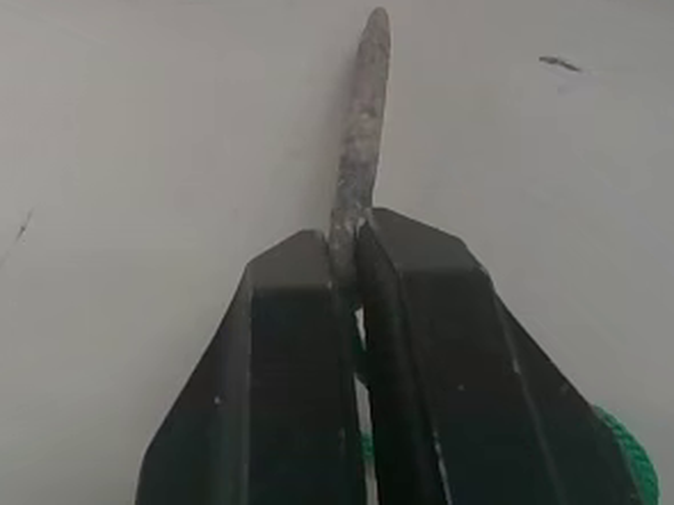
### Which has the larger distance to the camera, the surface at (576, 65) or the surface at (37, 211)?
The surface at (576, 65).

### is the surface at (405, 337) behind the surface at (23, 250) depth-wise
No.

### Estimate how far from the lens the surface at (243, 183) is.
13.0 cm.

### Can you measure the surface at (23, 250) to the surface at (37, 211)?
0.7 cm.

